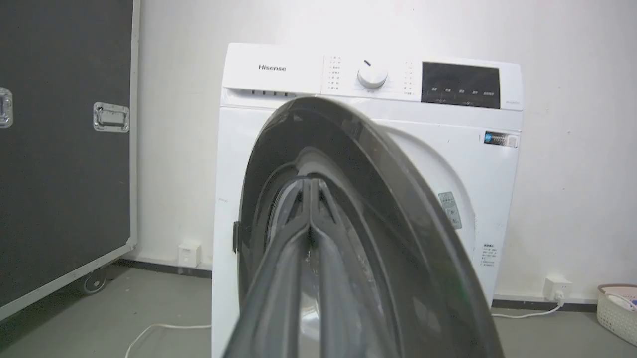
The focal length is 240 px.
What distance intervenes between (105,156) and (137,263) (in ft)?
1.78

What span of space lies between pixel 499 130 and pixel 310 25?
2.704 feet

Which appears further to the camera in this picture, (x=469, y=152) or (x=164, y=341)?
(x=164, y=341)

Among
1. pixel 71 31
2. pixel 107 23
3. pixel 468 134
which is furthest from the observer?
pixel 107 23

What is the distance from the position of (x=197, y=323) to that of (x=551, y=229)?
1.46 metres

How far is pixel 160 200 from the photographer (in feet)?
3.59

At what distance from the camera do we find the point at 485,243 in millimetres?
473

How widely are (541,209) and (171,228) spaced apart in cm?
161.7

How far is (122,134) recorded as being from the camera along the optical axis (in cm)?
95.5

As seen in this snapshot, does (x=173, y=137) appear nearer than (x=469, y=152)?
No

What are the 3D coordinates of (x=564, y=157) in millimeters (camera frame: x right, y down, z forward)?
(1010, -121, 956)

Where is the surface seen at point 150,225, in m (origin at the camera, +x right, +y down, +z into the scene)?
(-0.784, 0.180, 1.112)

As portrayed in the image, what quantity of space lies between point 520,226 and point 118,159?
1679 mm

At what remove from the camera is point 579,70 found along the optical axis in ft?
2.99

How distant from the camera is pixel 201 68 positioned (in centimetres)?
100.6

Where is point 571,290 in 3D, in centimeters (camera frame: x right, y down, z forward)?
(112.7, 46.4, 102.1)

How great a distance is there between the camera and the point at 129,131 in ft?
3.23

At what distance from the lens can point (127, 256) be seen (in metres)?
1.14

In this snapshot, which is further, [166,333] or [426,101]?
[166,333]

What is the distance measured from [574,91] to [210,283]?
172.9 cm

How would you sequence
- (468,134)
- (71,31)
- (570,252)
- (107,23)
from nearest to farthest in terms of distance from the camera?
1. (468,134)
2. (71,31)
3. (107,23)
4. (570,252)

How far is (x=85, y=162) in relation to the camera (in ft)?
2.69

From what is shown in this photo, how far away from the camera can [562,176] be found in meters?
0.97
